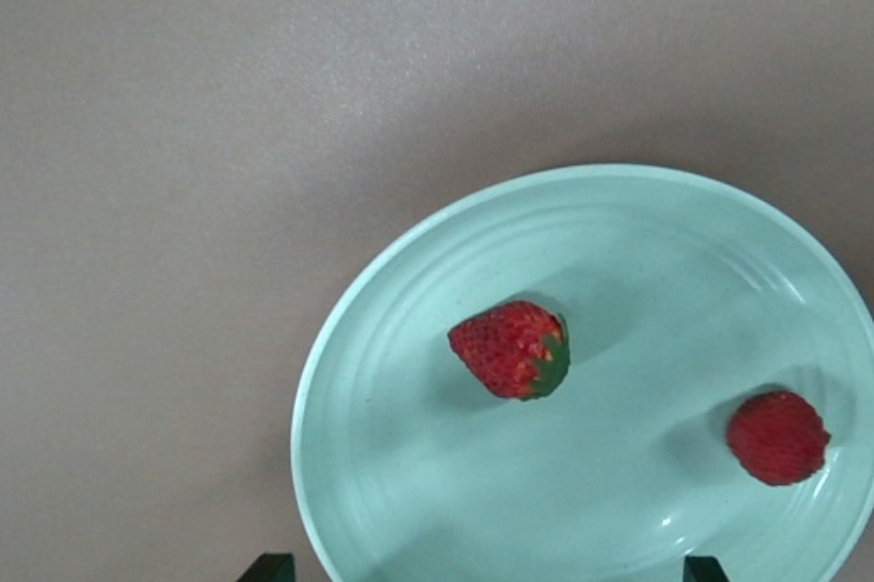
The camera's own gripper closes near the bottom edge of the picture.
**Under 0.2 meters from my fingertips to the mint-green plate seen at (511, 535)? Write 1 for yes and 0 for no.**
1

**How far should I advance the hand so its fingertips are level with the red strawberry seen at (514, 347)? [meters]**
0.035 meters.

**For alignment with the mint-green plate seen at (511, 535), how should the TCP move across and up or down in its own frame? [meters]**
0.002 meters to the right; 0.025 meters down.

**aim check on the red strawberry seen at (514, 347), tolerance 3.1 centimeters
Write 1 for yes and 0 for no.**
0

